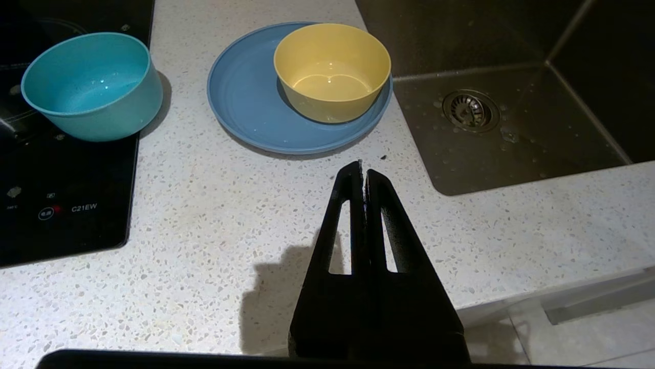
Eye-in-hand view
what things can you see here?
a teal bowl, a yellow bowl, a blue plate, a black cooktop, a sink and a black gripper
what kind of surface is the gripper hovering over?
a speckled white kitchen countertop
Give me the direct distance from point <62, 228> to the yellow bowl at <332, 72>.
0.30 metres
Find the real distance, not the image one, between point <580, 184> and point <553, 231>.
0.07 metres
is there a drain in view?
yes, there's a round metal drain at the bottom of the sink.
